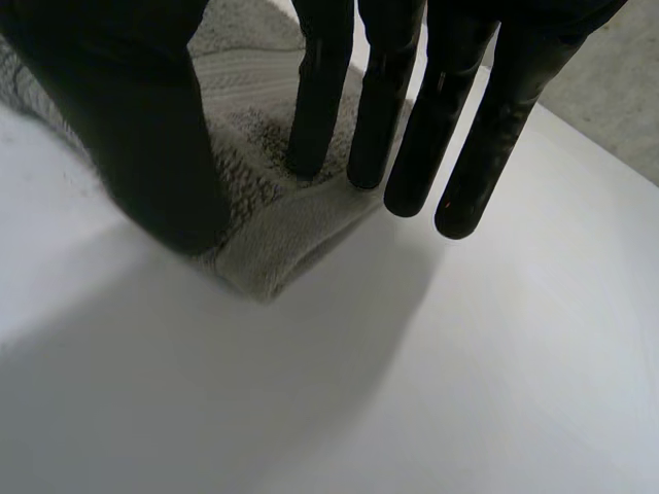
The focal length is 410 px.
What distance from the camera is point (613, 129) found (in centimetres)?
54.9

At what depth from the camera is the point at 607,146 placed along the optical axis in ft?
1.839

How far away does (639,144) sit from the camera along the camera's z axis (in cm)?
54.3

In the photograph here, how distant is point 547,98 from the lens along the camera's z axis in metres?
0.567

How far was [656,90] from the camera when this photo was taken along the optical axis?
0.510m

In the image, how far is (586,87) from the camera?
54.1 cm

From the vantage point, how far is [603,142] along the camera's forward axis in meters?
0.560

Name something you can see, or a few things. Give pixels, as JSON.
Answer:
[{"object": "towel", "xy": [278, 242]}]

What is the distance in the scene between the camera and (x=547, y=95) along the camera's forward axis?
1.856 ft
